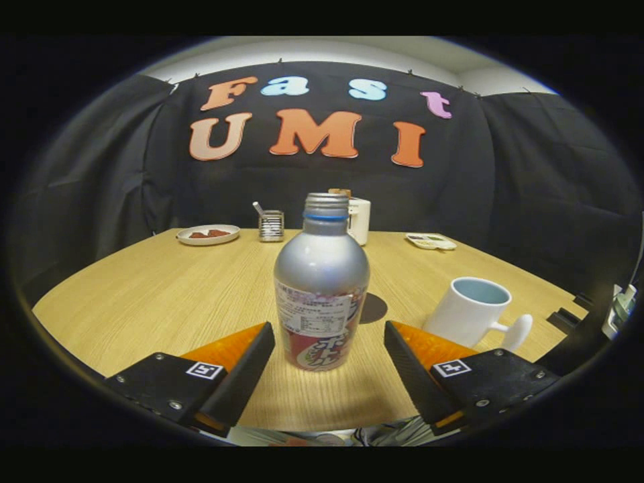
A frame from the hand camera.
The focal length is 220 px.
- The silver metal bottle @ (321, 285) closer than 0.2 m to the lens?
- yes
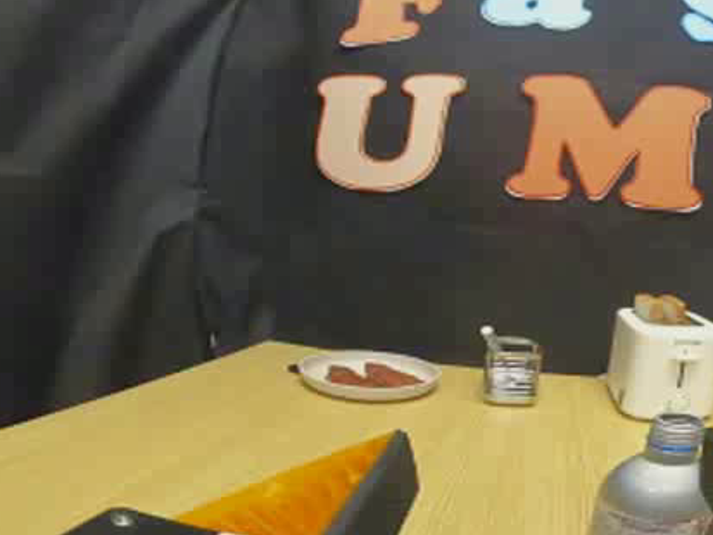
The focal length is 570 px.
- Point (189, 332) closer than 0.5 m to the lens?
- no
